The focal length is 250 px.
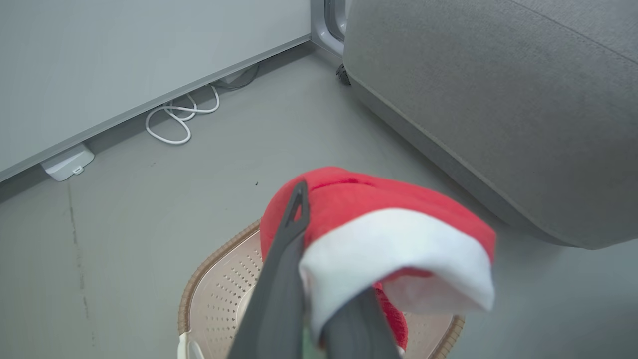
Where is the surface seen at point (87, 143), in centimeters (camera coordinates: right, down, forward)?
(-57.5, -6.9, 58.3)

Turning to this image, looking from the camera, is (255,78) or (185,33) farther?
(255,78)

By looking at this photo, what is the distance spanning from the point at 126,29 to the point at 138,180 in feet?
0.987

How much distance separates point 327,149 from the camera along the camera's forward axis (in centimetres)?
57.0

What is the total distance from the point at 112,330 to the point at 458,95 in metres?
0.648

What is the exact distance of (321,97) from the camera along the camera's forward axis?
668mm

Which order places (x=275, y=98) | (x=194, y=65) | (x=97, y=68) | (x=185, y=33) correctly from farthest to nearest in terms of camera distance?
(x=275, y=98) > (x=194, y=65) > (x=185, y=33) > (x=97, y=68)

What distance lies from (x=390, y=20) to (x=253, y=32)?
0.361m

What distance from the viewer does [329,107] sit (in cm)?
64.5

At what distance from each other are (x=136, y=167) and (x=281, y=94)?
394 mm

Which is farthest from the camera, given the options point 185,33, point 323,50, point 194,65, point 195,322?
point 323,50

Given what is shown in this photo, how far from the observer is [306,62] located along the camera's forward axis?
758mm

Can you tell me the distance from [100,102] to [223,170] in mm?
283

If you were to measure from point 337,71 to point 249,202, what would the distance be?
1.472 ft

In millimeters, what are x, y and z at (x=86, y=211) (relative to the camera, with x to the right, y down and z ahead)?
(-478, 83, 483)

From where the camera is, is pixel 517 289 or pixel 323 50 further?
pixel 323 50

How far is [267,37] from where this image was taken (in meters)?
0.629

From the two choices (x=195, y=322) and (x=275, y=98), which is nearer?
(x=195, y=322)

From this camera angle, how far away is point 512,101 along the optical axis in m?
0.291

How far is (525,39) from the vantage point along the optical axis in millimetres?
262

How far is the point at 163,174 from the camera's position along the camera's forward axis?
53.3cm

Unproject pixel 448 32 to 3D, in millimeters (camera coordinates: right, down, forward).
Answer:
(175, -188, 320)

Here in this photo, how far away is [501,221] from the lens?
0.464 metres
